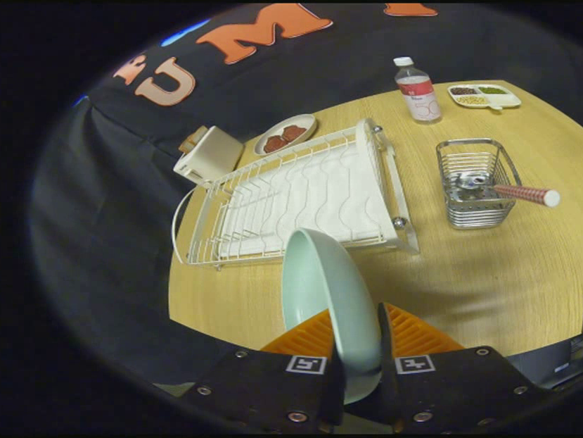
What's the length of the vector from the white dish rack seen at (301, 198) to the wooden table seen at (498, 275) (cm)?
Looks like 36.0 cm.
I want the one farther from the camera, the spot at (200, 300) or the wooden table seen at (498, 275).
The spot at (200, 300), by depth.
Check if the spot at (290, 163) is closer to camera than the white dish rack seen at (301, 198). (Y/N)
N
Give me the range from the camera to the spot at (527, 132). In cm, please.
21.8 cm from the camera.
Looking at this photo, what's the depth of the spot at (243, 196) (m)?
0.562 m or so.
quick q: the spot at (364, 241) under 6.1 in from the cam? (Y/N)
N
